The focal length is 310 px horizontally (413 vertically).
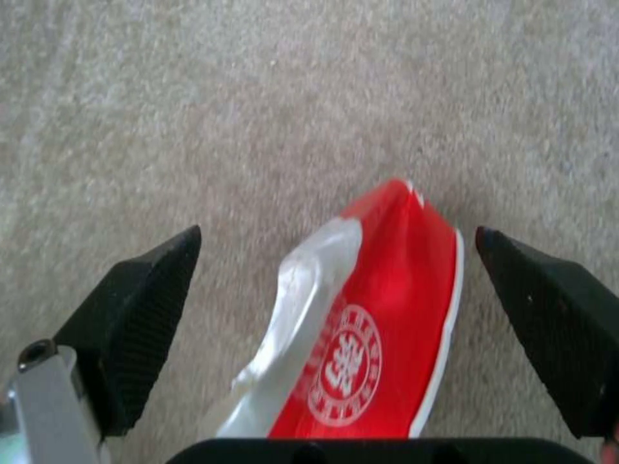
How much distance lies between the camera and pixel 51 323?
0.193 meters

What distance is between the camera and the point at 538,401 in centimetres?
16.0

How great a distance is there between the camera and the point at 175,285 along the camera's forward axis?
102mm

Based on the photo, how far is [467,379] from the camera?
0.166 m

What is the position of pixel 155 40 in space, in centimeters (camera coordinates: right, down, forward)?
(-12.1, -11.1, 24.2)

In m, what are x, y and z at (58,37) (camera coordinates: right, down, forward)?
(-0.207, -0.119, 0.255)

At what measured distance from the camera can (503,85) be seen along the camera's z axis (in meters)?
0.202

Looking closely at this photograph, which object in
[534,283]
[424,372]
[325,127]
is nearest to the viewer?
[534,283]

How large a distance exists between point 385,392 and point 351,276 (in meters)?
0.043

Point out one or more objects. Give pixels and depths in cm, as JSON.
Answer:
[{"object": "crushed red-and-white paper cup", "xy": [374, 329], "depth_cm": 13.7}]

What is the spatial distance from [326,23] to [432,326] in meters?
0.174

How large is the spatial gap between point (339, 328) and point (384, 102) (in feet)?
0.419

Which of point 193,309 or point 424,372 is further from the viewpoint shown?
point 193,309

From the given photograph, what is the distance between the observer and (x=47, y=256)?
0.672 feet

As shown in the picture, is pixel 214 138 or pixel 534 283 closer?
pixel 534 283

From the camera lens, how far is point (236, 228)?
19.5cm

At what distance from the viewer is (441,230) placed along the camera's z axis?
0.506ft

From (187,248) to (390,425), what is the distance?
0.101 m
